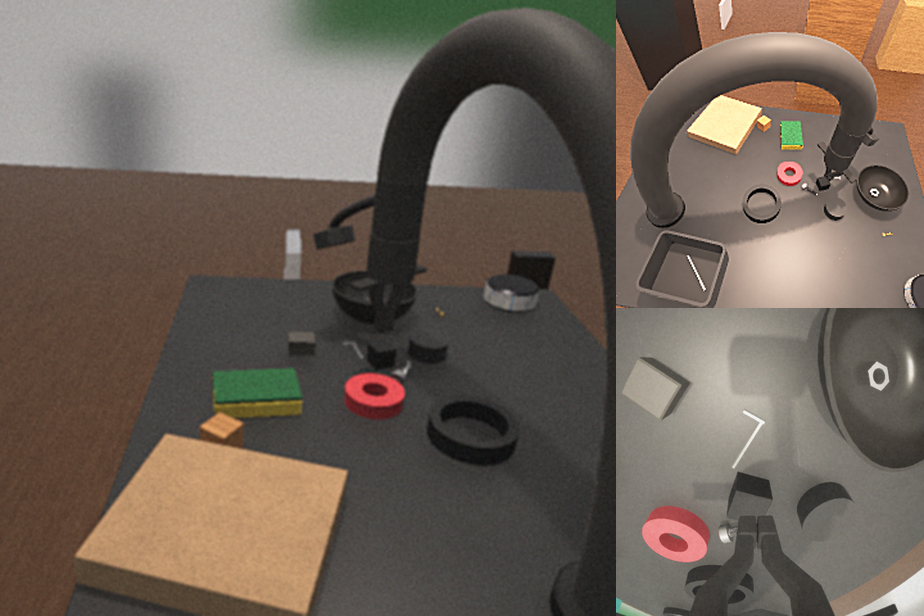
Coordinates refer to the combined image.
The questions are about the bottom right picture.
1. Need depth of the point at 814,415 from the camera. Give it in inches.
5.6 in.
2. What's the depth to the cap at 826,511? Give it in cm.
15.5 cm.
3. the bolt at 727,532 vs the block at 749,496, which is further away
The bolt.
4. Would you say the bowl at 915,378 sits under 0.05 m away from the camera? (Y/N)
N.
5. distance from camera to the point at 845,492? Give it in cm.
16.3 cm.
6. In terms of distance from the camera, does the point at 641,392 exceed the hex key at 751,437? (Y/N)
N.
